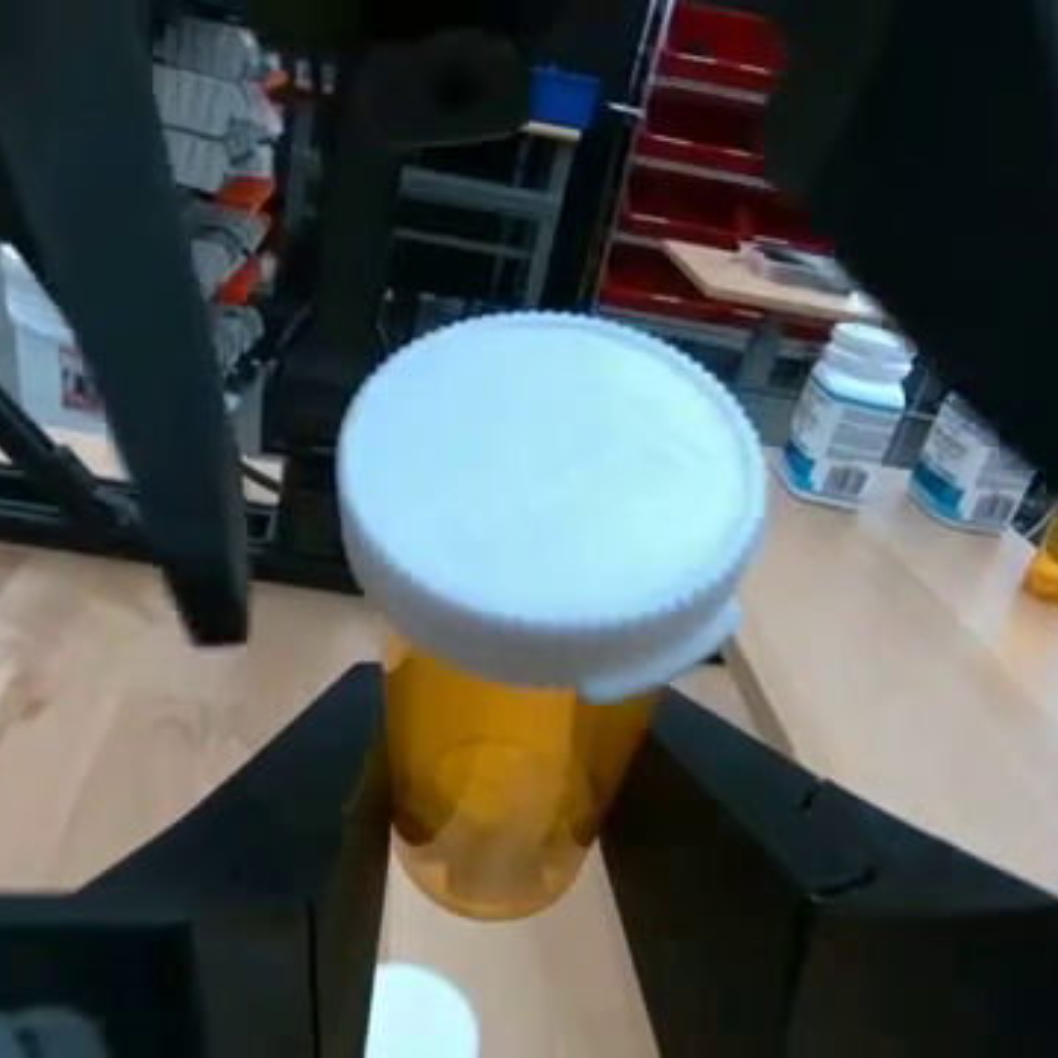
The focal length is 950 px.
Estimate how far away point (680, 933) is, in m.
0.08
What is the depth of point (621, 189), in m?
4.15
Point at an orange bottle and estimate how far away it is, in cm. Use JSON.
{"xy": [512, 771], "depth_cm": 7.4}
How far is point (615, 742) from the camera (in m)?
0.08
